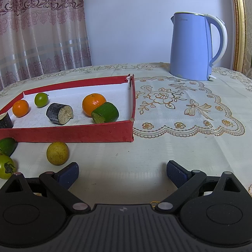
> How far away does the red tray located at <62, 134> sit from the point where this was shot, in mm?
It's 182 mm away.
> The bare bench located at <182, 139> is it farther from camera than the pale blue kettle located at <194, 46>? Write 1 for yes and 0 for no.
0
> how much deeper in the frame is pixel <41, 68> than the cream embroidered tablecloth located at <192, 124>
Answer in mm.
About 652 mm.
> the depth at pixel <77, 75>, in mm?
498 mm or so.
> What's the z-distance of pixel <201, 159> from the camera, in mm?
It's about 157 mm away.
